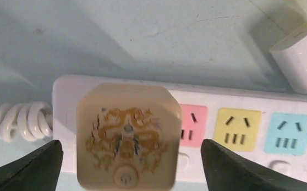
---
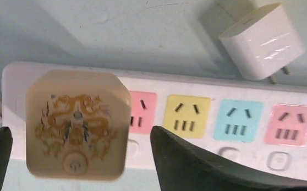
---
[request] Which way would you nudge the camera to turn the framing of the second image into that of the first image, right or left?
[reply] Left.
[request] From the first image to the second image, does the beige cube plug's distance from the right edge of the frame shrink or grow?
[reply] Grow.
